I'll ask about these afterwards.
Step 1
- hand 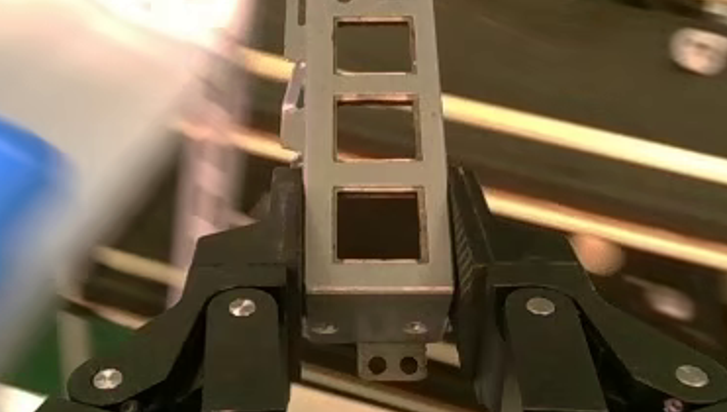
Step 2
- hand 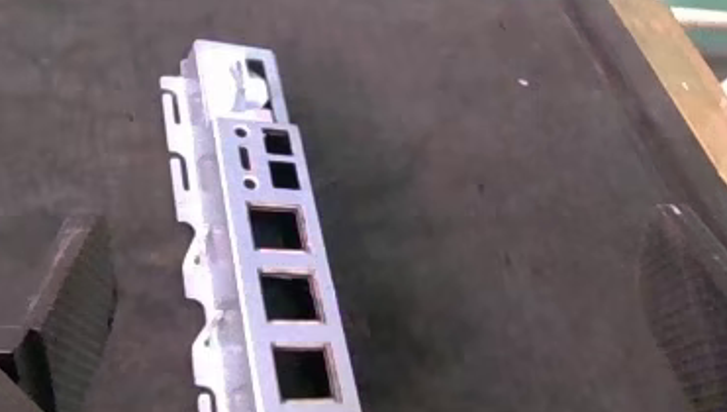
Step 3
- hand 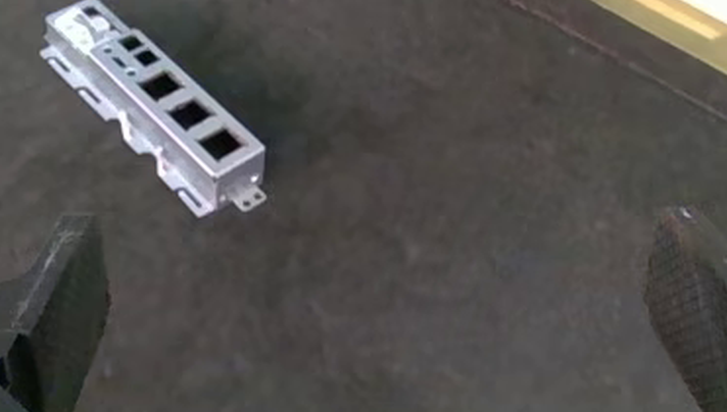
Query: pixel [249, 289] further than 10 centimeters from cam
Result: yes
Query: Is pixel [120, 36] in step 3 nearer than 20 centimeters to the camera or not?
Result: no
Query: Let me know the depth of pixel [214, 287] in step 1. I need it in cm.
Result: 12.7 centimeters
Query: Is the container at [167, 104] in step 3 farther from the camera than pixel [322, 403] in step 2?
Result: yes
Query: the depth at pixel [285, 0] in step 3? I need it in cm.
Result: 43.2 centimeters
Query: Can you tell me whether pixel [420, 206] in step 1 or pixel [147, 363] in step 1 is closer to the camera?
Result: pixel [147, 363] in step 1
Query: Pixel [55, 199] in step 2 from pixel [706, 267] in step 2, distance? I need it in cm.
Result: 16.8 centimeters
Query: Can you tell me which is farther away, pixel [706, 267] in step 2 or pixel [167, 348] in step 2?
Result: pixel [167, 348] in step 2
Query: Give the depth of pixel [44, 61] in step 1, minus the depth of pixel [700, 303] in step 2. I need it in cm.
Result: 35.1 centimeters
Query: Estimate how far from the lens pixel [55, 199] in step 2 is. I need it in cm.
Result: 23.1 centimeters
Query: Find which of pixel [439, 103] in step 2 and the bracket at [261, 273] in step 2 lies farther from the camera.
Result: pixel [439, 103] in step 2
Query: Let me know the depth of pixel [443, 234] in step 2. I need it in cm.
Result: 28.5 centimeters
